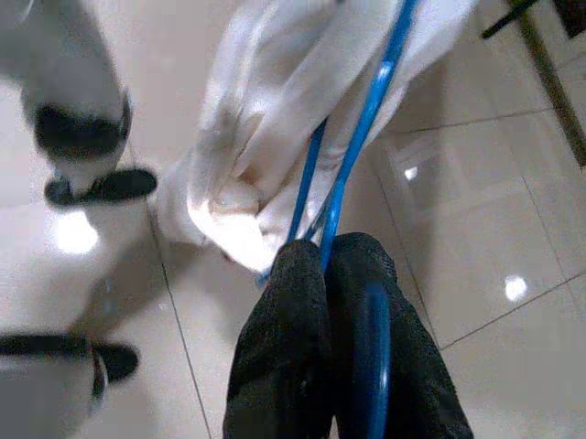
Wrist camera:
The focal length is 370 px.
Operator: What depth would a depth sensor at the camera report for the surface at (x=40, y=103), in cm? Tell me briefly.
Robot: 34.0 centimeters, roughly.
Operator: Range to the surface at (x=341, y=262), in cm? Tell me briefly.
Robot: Roughly 8.3 centimeters.
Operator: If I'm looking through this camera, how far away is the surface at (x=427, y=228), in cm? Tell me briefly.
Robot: Depth: 105.6 centimeters.
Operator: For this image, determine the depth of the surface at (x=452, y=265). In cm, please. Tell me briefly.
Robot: I'd estimate 105.1 centimeters.
